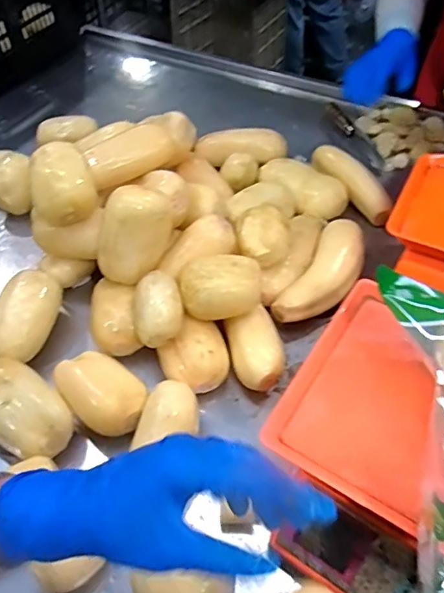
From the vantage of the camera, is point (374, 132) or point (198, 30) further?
point (198, 30)

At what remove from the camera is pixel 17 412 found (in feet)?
1.827

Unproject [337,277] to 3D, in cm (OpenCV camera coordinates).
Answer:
(15.4, -2.6, 68.2)

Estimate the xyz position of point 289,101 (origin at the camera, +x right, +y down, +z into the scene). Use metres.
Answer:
(0.138, -0.395, 1.035)

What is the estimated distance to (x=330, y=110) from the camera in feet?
3.232

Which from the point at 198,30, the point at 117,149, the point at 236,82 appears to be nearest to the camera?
the point at 117,149

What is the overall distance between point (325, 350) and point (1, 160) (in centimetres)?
62.1

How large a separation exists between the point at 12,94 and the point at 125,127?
1.624 ft

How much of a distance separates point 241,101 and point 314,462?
32.49 inches

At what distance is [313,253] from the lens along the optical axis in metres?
0.717

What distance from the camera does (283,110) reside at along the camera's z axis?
1.035 metres

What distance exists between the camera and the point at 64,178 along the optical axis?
0.621 meters

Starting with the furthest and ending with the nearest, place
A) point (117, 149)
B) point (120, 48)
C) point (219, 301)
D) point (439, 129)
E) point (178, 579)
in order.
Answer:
point (120, 48), point (439, 129), point (117, 149), point (219, 301), point (178, 579)

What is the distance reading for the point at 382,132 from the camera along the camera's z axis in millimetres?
942

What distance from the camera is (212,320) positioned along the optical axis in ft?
2.109

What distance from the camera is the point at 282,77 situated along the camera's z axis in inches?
43.04

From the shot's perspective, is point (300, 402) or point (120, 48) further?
point (120, 48)

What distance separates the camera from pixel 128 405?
1.877 ft

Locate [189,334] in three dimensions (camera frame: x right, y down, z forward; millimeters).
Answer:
(-39, 46, 619)

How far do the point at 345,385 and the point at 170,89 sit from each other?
829 millimetres

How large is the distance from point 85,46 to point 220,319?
34.58 inches

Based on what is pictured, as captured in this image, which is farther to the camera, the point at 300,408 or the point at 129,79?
the point at 129,79

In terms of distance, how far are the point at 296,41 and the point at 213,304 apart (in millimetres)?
2040
